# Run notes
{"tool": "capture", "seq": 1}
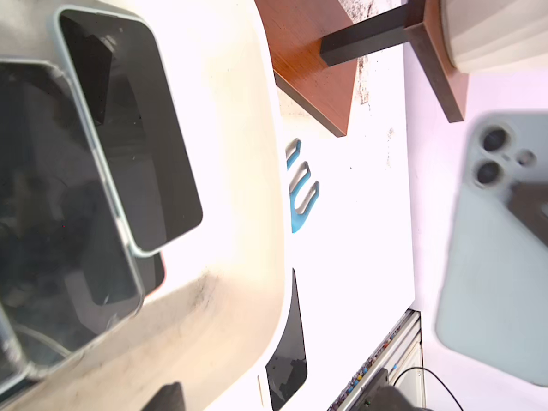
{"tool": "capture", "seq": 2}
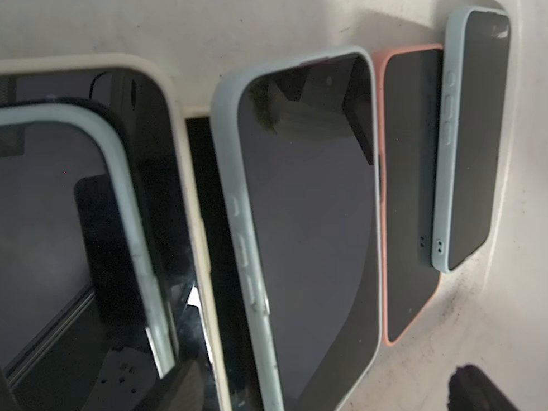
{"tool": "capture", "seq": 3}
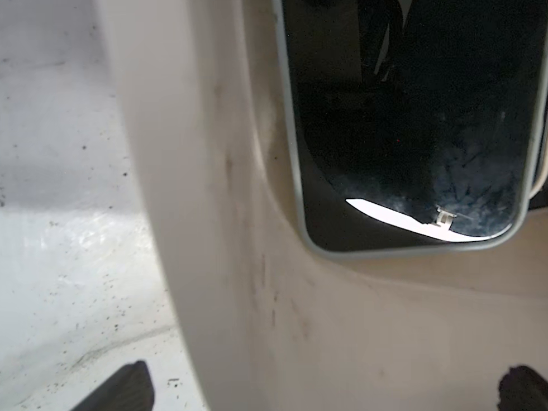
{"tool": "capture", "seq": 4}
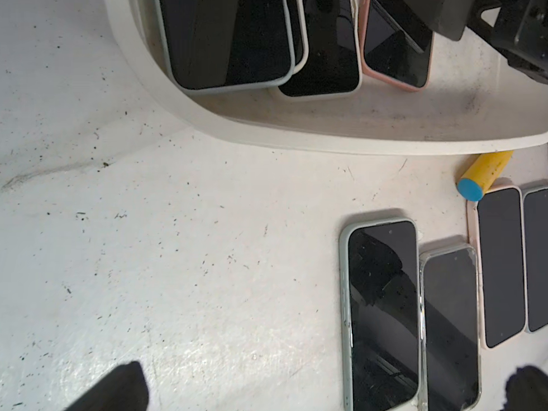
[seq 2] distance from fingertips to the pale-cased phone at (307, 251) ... 2.3 in
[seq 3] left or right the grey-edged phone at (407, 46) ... Right
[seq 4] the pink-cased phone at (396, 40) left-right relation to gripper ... Right
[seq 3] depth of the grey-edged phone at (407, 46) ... 4.1 in
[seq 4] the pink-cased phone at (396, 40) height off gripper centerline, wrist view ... 1.5 in up
